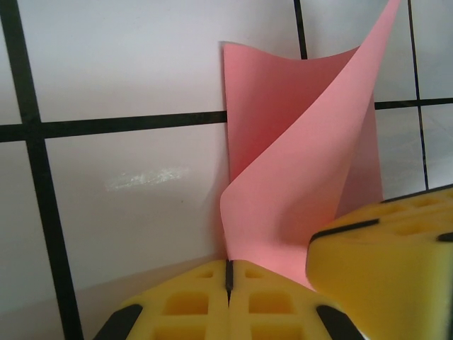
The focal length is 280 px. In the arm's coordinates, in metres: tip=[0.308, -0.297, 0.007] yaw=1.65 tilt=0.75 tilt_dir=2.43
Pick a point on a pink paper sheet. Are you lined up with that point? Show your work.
Pink paper sheet: pixel (299, 166)
Where the gripper would land if lowered straight down: (225, 271)
Gap right in the picture ~ 0.031 m
Gap up in the picture ~ 0.037 m
Picture right, in the arm's axes = (cos(yaw), sin(yaw)) = (cos(1.65), sin(1.65)) = (-0.079, 0.997)
Picture up, in the arm's axes = (-sin(yaw), cos(yaw)) = (-0.997, -0.079)
Move = gap right * picture right + gap up * picture up = 0.031 * (-0.079, 0.997) + 0.037 * (-0.997, -0.079) = (-0.039, 0.028) m
New position = tip + move = (0.308, -0.297) + (-0.039, 0.028) = (0.269, -0.269) m
Length of the move = sqrt((-0.039)**2 + 0.028**2) = 0.048 m
Lined up (within 0.02 m)? 0.048 >= 0.02, so no
